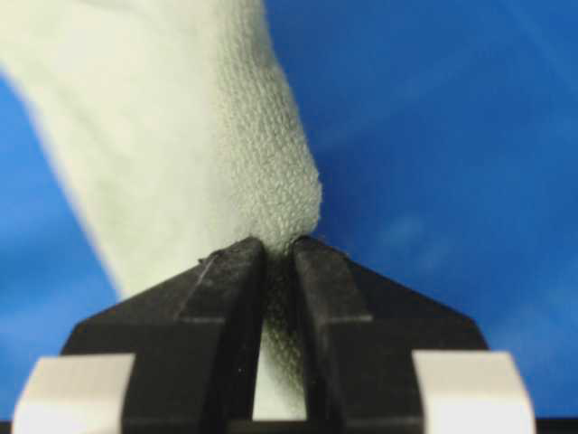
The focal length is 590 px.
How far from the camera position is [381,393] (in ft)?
0.252

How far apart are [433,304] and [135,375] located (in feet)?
0.163

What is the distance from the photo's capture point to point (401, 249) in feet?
1.285

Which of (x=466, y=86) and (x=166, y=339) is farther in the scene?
(x=466, y=86)

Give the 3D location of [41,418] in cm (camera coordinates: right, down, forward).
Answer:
(-3.1, 2.5, 7.6)

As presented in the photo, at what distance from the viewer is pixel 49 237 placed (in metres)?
0.380

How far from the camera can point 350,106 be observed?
0.402 metres

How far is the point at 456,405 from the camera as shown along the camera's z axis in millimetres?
77

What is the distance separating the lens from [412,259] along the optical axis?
0.389 meters

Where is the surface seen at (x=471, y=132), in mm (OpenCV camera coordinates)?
(128, -64, 403)

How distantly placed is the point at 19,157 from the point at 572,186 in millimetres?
362

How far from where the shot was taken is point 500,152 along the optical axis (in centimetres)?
39.6

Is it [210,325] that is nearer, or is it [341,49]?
[210,325]

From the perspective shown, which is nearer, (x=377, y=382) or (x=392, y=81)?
(x=377, y=382)

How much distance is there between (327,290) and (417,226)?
0.983 ft

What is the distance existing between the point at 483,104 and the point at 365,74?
85mm

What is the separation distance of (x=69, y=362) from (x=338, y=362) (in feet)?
0.119

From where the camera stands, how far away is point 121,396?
0.252ft

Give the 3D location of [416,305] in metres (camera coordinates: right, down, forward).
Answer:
(0.022, 0.013, 0.097)

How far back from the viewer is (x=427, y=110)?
0.408 m
